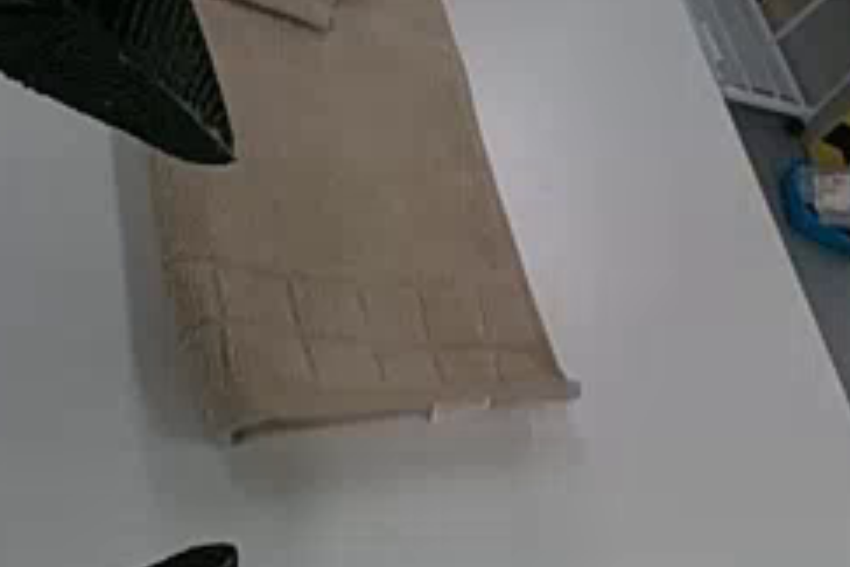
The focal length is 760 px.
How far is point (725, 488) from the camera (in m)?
0.396
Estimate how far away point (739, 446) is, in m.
0.415
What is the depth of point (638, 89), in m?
0.518
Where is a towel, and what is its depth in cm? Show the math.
Position in the image: (362, 250)
Opposite edges: (151, 194), (484, 154)
Span in the image = √((484 - 151)² + (194 - 154)²) = 335 px
Actual span ≈ 15.9 cm
Distance = focal length · actual span / span in the image = 760 · 15.9 / 335 = 36.1 cm
